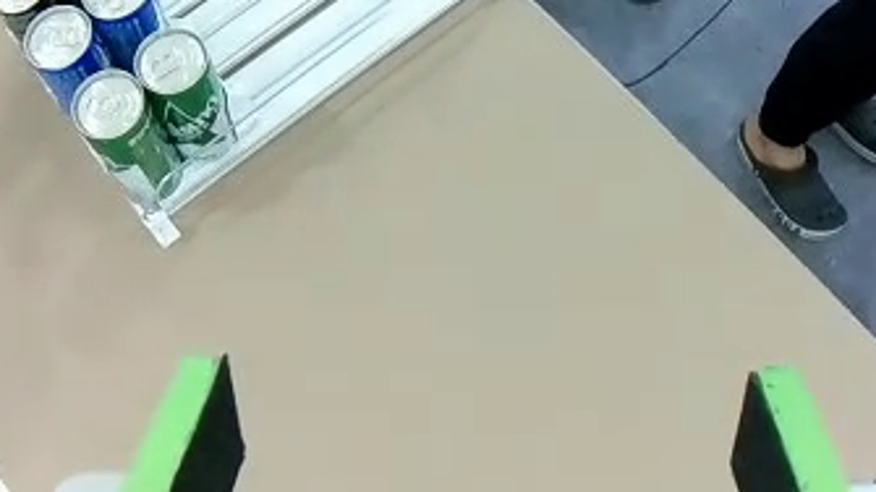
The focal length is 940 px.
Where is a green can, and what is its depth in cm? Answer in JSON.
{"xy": [173, 66], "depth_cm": 61.9}
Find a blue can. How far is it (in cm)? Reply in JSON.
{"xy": [64, 48], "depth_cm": 61.8}
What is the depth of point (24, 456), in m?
0.635
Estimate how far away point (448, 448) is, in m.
0.663
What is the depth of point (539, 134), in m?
0.767
